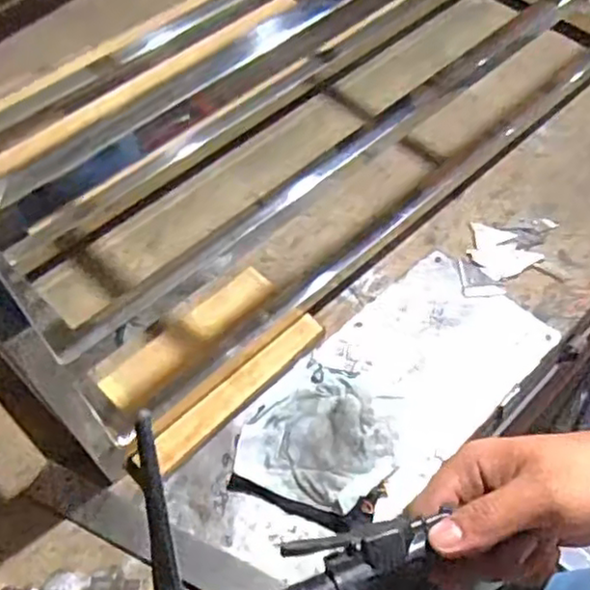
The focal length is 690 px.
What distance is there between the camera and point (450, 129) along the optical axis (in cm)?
96.8

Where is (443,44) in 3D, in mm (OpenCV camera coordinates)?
(248, -407, 1124)

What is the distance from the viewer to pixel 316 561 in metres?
0.64

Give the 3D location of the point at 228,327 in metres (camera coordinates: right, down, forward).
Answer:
(-0.072, 0.038, 0.792)

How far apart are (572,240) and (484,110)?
0.25m

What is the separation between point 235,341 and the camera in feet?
2.56

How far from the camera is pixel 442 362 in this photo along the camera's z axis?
765 millimetres

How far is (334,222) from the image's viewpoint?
0.88 meters

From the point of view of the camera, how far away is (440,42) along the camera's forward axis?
3.658ft

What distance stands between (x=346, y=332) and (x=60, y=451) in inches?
13.04

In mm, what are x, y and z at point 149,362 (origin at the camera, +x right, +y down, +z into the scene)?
(-154, 75, 759)

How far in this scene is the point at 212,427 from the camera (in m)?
0.72

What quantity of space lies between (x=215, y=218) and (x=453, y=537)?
2.076 feet

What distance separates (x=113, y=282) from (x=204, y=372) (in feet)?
0.64

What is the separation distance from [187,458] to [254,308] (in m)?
0.19

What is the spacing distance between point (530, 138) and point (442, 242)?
0.24 metres

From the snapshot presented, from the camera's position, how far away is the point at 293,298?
81.2cm

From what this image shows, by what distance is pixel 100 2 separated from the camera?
107.5cm
